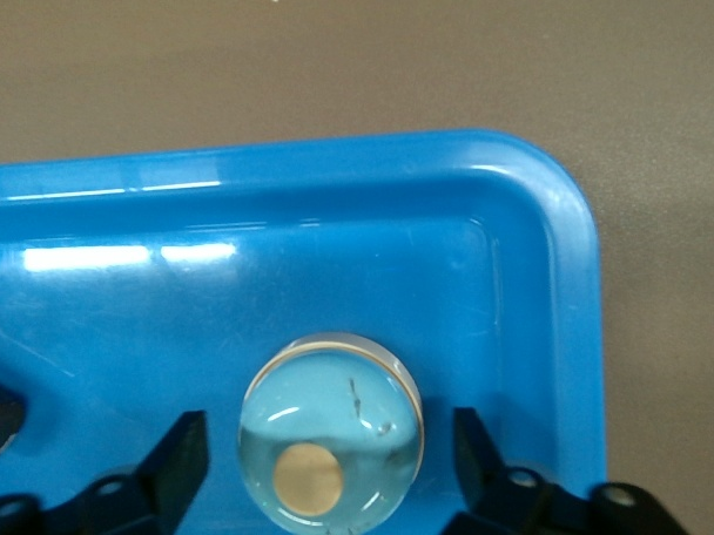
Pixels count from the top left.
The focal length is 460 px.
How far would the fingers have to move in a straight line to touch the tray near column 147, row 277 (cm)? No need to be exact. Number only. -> 9
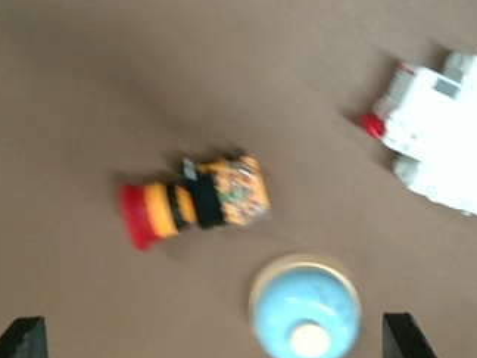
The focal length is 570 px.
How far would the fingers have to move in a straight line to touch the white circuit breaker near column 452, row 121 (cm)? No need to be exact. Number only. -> 18
